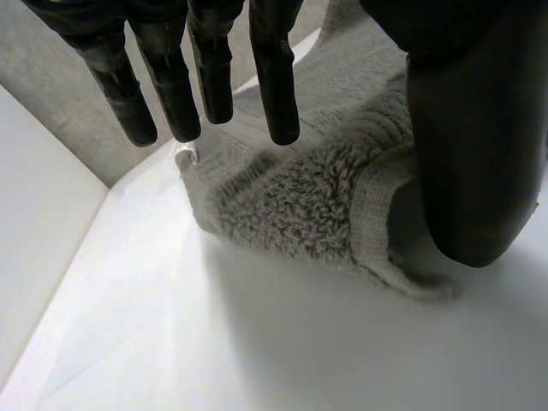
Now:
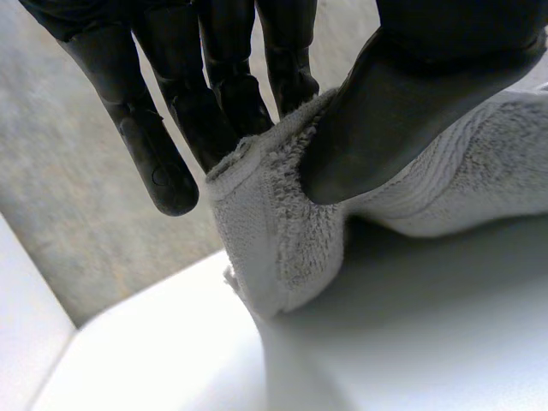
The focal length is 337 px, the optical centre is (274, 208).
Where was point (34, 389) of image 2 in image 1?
[87, 219]
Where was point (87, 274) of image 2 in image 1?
[104, 145]
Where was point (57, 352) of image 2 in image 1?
[98, 201]
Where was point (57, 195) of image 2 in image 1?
[58, 80]
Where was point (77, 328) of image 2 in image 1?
[109, 188]
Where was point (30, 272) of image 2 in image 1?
[59, 147]
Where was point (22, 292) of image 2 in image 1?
[57, 160]
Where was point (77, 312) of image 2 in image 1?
[106, 177]
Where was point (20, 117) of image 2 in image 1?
out of view
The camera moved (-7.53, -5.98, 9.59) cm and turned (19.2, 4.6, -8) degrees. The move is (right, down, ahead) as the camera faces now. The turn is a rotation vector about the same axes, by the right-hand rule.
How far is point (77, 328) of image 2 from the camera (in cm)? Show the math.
In image 1: (109, 188)
Lens distortion: small
Corrected for the turn = (109, 188) rotated by (-19.2, -4.6, 8) degrees = (66, 278)
Shift in y = 278 - 328 = -50 px
Pixels from centre = 278 - 208 = 70 px
Depth = (focal length × move down - pixels from centre × move ahead) / shift = (337 × (-5.98) - 70 × 9.59) / (-50) = (-2015.26 - 671.3) / (-50) = -2686.56 / (-50) = 53.7 cm
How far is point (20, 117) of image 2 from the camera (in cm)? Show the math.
In image 1: out of view, so can't triangulate
Depth by eye ≈ 48.3 cm
